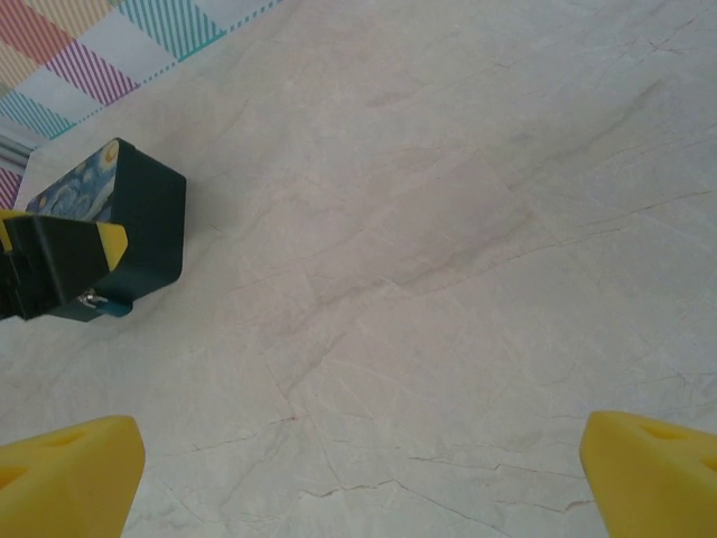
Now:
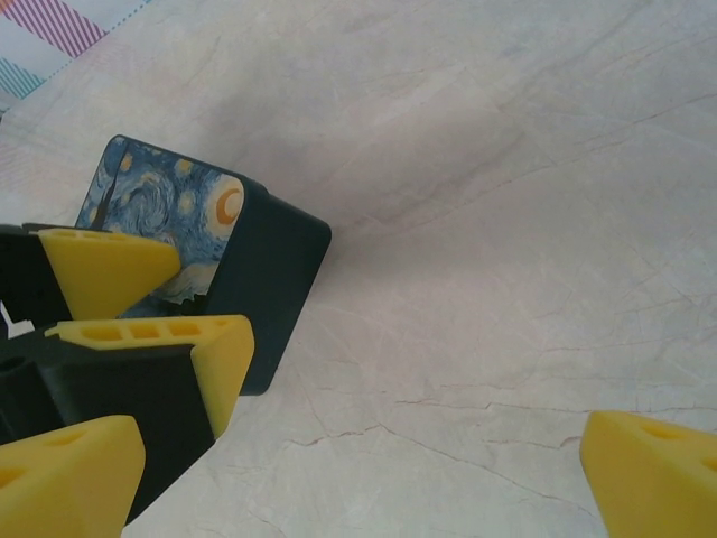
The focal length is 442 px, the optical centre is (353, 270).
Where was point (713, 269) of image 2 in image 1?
[703, 351]
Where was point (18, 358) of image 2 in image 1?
moved
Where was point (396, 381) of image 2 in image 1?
[409, 438]
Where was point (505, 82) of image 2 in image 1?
[515, 165]
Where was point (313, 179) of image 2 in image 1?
[333, 240]
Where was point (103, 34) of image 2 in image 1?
[135, 86]
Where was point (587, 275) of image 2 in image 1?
[589, 348]
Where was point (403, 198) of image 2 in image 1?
[419, 265]
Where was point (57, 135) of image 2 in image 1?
hidden
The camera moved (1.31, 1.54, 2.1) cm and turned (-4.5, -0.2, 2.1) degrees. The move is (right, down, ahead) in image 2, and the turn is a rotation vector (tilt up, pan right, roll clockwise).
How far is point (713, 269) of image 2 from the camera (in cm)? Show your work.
In image 1: (703, 351)
Lens distortion: small
Without the rotation = (703, 351) rotated by (4.5, 0.2, -2.1) degrees = (704, 303)
Parallax in y = 303 − 269 = 34 px
Pixels from centre = 303 − 270 = 33 px
Depth = (focal length × move down − pixels from centre × move ahead) / parallax = (442 × 1.54 − 33 × 2.1) / 34 = (680.68 − 69.3) / 34 = 611.38 / 34 = 18.0 cm
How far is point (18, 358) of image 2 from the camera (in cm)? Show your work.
In image 1: it moved, so can't triangulate
Depth by eye ≈ 11.1 cm
